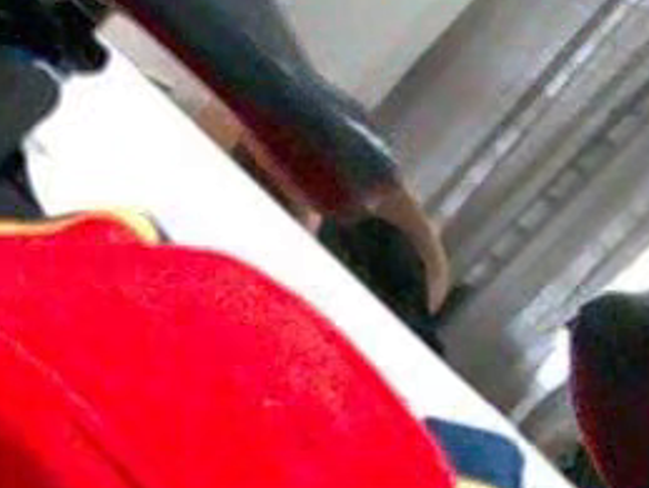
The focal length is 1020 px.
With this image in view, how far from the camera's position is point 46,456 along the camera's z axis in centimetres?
10.0

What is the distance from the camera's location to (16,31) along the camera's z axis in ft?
1.486

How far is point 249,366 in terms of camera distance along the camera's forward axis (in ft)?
0.359

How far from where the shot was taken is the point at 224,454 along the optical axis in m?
0.109

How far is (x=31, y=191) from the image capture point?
1.328 feet
